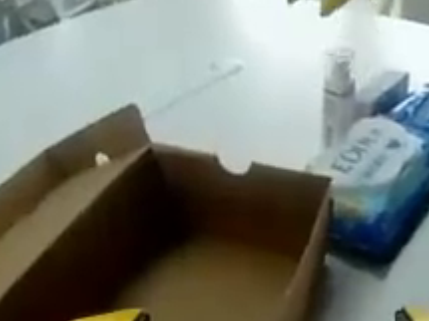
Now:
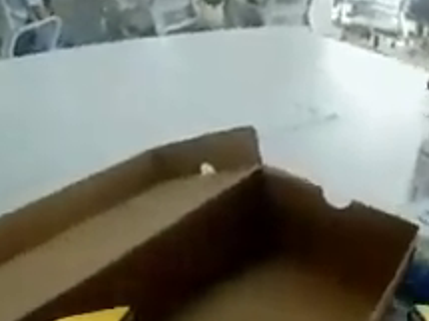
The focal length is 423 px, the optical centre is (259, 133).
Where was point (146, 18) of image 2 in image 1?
[46, 9]
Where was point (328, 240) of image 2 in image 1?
[235, 210]
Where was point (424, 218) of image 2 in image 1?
[338, 164]
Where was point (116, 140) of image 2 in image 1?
[17, 146]
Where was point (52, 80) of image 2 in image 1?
out of view
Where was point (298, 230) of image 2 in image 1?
[204, 205]
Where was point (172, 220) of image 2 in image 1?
[62, 228]
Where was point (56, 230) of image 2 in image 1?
out of view
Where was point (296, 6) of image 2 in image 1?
out of view
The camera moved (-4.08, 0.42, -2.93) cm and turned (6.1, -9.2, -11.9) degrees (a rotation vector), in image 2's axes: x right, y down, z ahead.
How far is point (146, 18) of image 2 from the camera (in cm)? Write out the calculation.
Match in image 1: (46, 9)
Lens distortion: too large to triangulate
Depth by eye ≈ 266.5 cm
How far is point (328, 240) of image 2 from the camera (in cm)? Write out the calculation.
Match in image 1: (235, 210)
Lens distortion: small
Without the rotation = (235, 210) rotated by (-6.1, 9.2, 11.9) degrees = (282, 258)
Disparity in x = 282 - 328 = -46 px
Pixels from centre = 282 - 259 = 23 px
Depth = (focal length * move right - pixels from centre * move ahead) / disparity = (423 * (-4.08) - 23 * (-2.93)) / (-46) = (-1725.84 - (-67.39)) / (-46) = -1658.45 / (-46) = 36.1 cm
